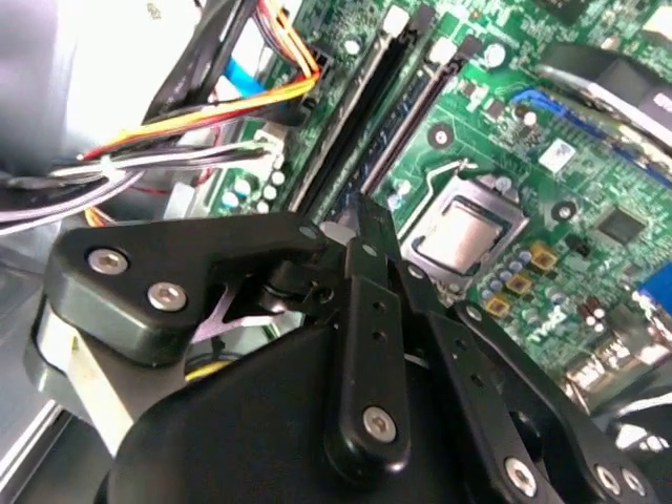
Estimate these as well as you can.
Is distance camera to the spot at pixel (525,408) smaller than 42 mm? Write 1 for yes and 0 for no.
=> 0
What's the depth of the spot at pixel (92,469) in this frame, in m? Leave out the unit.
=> 0.221
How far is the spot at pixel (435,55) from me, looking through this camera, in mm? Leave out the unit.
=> 159
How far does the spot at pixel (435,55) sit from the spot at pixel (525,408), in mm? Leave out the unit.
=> 128
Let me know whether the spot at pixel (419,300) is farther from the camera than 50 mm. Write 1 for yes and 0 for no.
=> 1
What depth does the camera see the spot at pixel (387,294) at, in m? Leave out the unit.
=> 0.102
